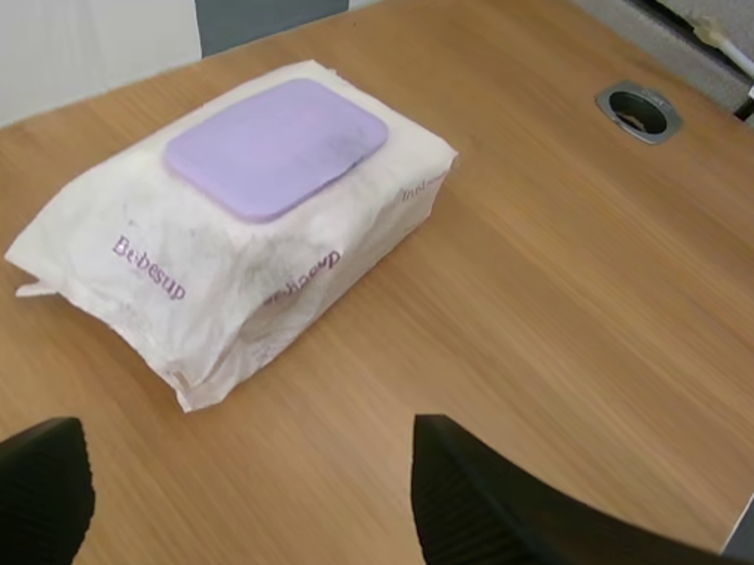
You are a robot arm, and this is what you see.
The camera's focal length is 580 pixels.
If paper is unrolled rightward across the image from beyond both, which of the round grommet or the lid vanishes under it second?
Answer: the round grommet
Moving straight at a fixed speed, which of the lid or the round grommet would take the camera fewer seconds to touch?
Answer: the lid
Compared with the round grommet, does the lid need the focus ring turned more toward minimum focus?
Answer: yes
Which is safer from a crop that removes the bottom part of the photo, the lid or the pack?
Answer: the lid
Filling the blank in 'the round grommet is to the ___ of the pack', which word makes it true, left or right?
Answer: right
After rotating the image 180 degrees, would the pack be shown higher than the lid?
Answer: yes
